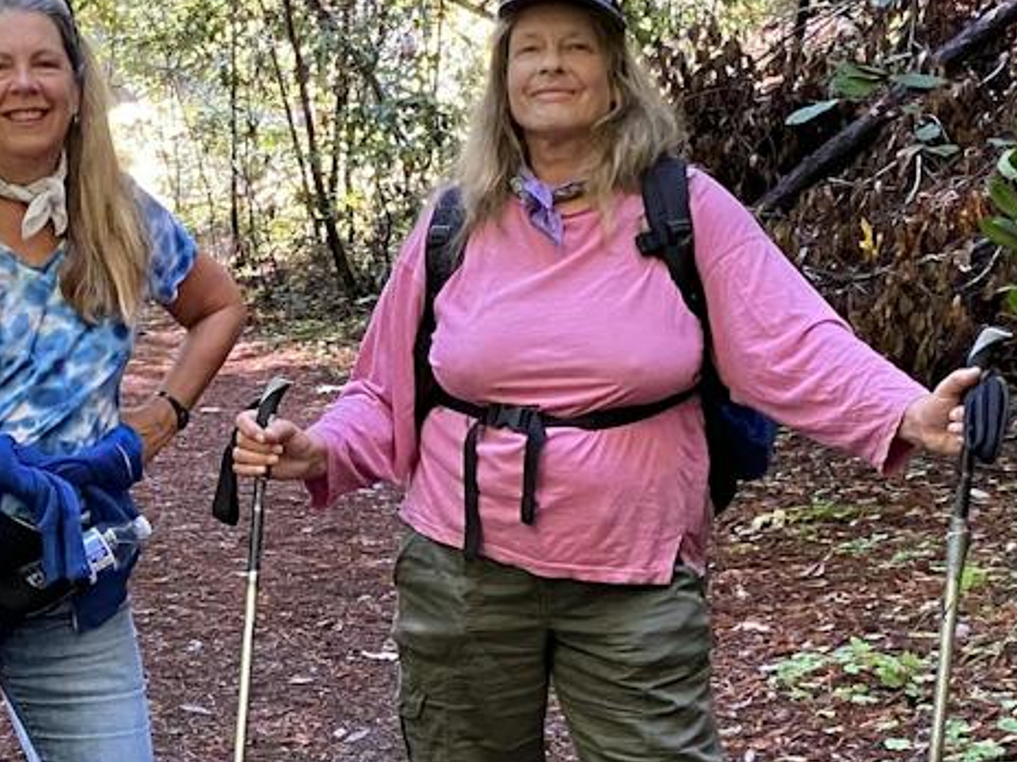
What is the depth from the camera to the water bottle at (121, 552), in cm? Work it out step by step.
Edge pixels: (84, 550), (152, 530)
Physical span across the view ≈ 12.2 cm
Apparent span = √((152 - 84)² + (550 - 530)²) = 71 px
Focal length ≈ 1900 px
Depth = focal length · physical span / apparent span = 1900 · 12.2 / 71 = 326.5 cm
